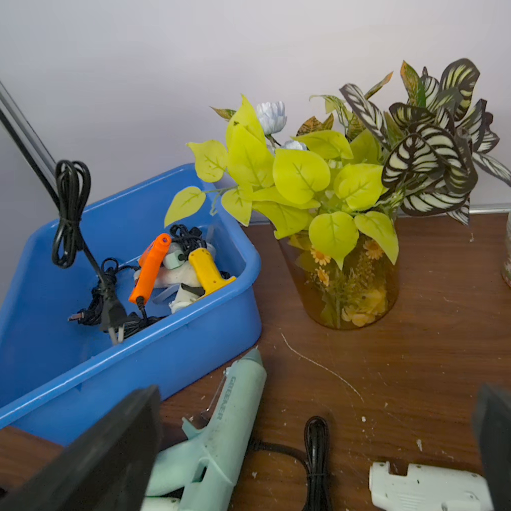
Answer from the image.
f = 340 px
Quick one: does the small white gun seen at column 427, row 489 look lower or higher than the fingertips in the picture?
In the picture, the small white gun seen at column 427, row 489 appears lower than the fingertips.
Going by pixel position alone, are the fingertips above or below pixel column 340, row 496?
The fingertips appear above pixel column 340, row 496 in the camera image.
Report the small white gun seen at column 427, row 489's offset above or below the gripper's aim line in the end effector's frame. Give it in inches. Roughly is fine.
It's 9 in down.
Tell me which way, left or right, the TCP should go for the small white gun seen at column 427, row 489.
Confirmed: right.
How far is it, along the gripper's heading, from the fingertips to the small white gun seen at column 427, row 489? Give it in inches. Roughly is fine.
The small white gun seen at column 427, row 489: 4 in.
